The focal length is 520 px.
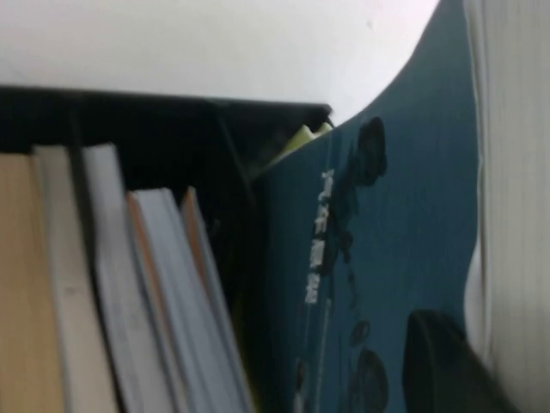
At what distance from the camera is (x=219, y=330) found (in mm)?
216

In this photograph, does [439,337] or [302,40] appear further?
[302,40]

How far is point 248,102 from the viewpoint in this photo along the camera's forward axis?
0.306m

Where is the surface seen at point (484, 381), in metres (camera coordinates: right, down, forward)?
(0.033, 0.026, 0.081)

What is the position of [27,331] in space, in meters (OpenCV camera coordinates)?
(-0.095, 0.046, 0.203)

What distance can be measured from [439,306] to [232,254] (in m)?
0.165

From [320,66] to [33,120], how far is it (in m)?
0.158

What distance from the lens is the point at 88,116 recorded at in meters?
0.262

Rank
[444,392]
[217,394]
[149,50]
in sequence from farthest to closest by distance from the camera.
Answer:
[149,50] → [217,394] → [444,392]

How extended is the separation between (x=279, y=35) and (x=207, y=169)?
0.279 ft

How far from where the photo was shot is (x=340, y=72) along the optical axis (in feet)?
1.038

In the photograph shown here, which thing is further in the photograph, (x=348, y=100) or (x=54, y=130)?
(x=348, y=100)

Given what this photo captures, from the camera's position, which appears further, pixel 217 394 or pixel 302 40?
pixel 302 40

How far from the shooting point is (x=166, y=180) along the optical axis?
1.060 feet

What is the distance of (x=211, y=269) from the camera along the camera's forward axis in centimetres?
23.2

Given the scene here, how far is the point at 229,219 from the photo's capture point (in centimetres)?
27.4

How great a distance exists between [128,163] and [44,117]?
0.057m

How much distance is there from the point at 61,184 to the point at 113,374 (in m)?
0.093

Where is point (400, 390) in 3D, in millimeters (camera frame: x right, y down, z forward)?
(31, 42, 123)

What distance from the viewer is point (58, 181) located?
0.803 feet

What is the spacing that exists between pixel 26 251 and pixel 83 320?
39 mm

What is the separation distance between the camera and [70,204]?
24.1 cm

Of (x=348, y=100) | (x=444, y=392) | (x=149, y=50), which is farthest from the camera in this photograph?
(x=348, y=100)
